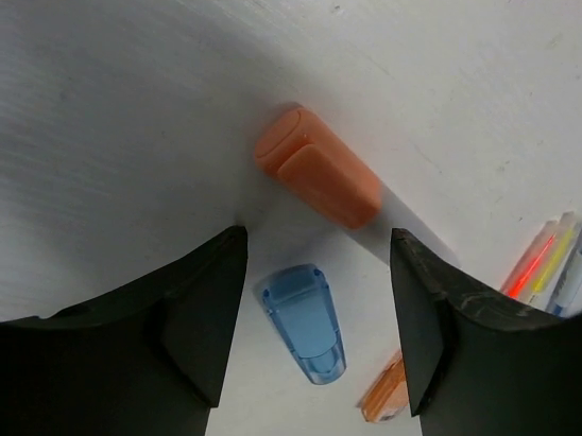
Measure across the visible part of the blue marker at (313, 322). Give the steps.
Physical size ≈ 2.5 cm
Edges: (281, 337), (334, 313)
Apparent size = sqrt((334 - 281)^2 + (337 - 313)^2) = 58 px
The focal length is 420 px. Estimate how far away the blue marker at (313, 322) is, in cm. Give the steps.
Depth = focal length * physical size / apparent size = 420 * 2.5 / 58 = 18.1 cm
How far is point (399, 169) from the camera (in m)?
0.158
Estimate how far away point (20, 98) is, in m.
0.101
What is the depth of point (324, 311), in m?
0.174
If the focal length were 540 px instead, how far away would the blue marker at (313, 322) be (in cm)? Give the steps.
Depth = focal length * physical size / apparent size = 540 * 2.5 / 58 = 23.3 cm
